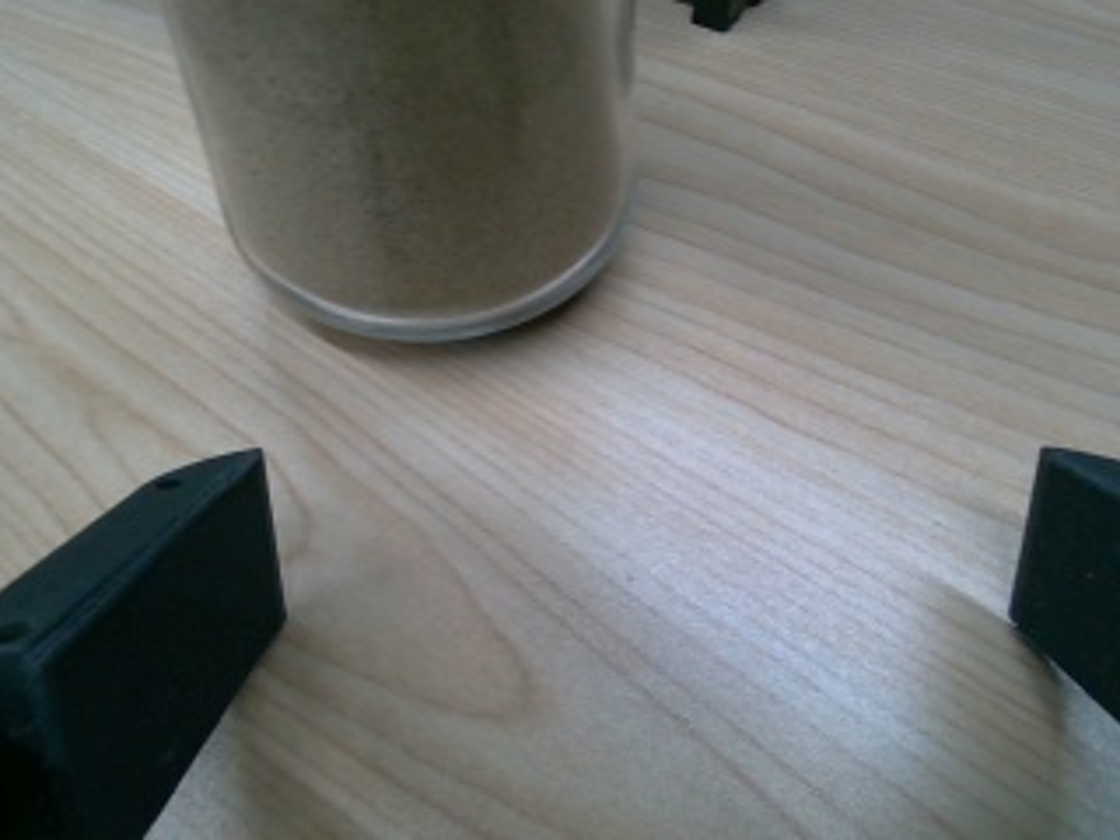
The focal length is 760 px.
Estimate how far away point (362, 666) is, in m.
0.111
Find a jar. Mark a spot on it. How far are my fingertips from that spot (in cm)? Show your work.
Where the fingertips would meet: pixel (633, 464), depth ≈ 11.2 cm
Jar: pixel (411, 159), depth ≈ 11.1 cm
Forward = object depth − fingertip depth = 11.1 − 11.2 = -0.1 cm
Right of the fingertips ≈ -3.2 cm
Down from the fingertips ≈ -4.4 cm
Total distance = √(forward² + right² + down²) = √((-0.1)² + (-3.2)² + (-4.4)²) = 5.4 cm
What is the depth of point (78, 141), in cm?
18.4
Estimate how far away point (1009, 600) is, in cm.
10.6
